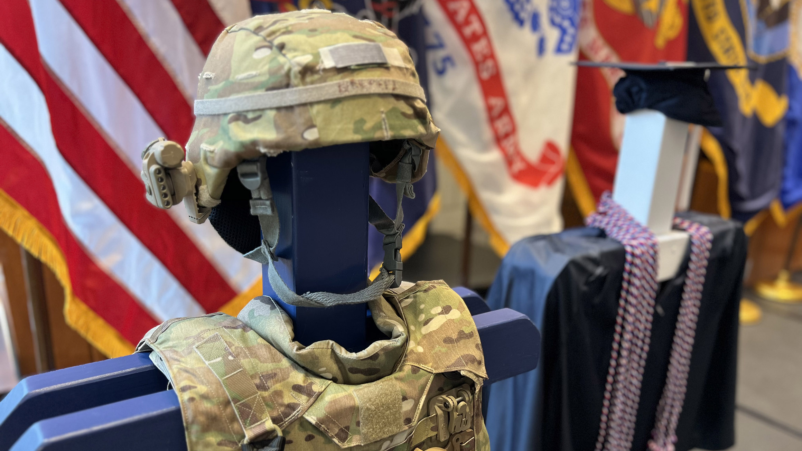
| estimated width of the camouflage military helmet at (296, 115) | 27 cm |
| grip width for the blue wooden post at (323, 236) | 9 cm |
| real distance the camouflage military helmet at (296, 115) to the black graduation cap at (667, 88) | 87 cm |
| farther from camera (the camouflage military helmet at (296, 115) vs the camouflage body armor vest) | the camouflage body armor vest |
